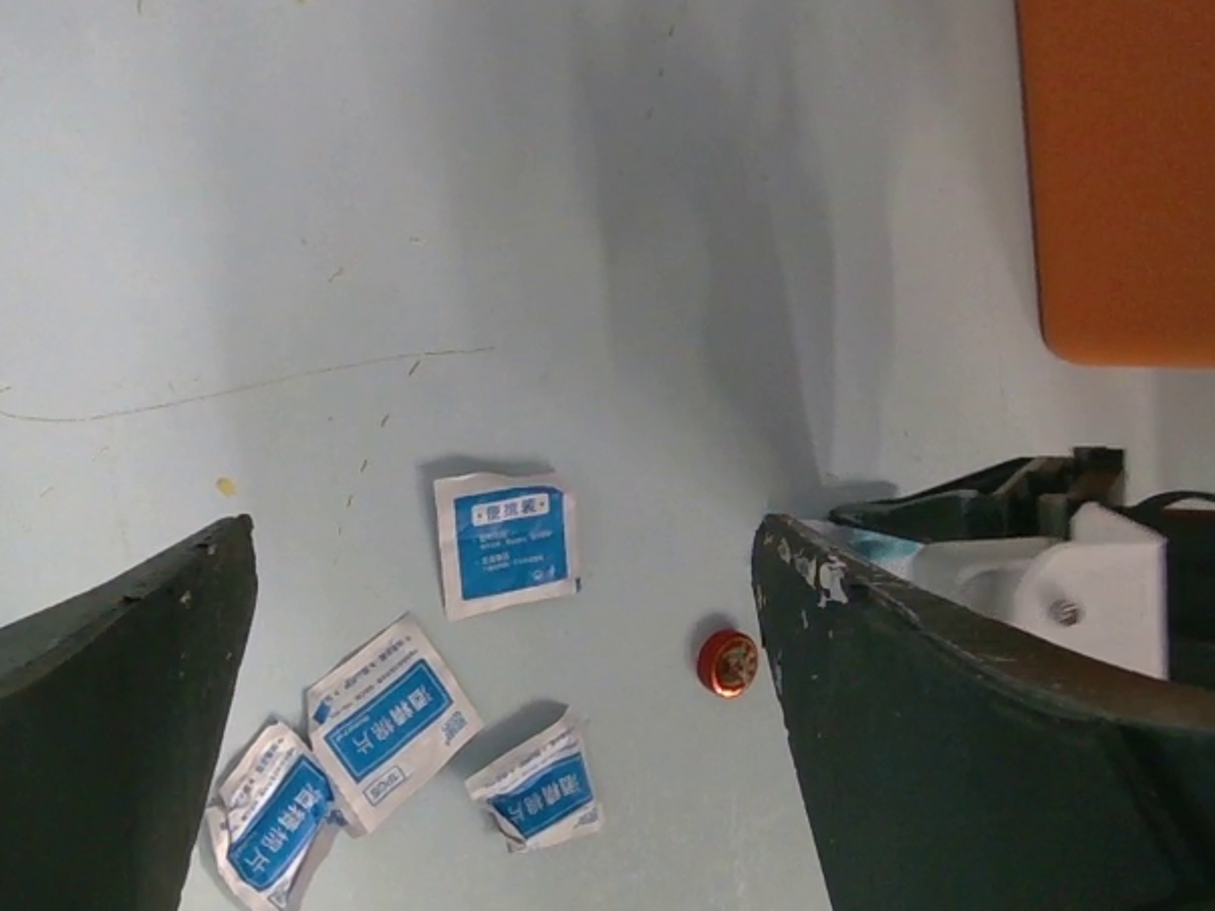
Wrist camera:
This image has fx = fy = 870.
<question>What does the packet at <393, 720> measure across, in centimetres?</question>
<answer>4.9 cm.</answer>
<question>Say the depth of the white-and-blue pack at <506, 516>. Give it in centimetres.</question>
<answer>28.9 cm.</answer>
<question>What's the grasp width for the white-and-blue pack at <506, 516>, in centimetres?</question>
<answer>4.8 cm.</answer>
